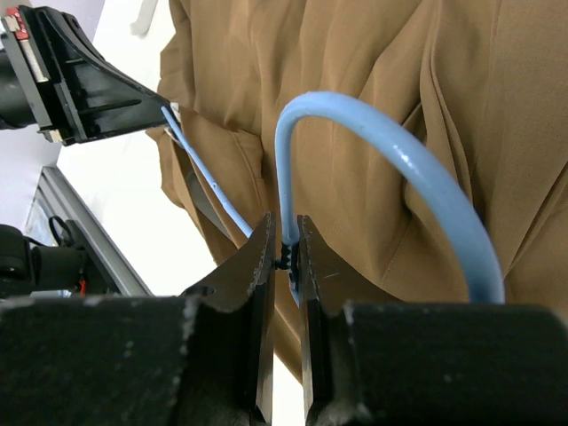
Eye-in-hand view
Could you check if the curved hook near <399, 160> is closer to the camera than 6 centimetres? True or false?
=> False.
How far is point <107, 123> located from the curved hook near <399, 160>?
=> As the crow flies, point <107, 123> to the curved hook near <399, 160> is 28.7 centimetres.
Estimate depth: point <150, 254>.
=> Point <150, 254> has a depth from the camera of 41.2 centimetres.
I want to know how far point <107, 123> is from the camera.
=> Looking through the camera, point <107, 123> is about 30.5 centimetres away.
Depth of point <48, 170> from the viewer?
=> In this image, the depth of point <48, 170> is roughly 69.1 centimetres.
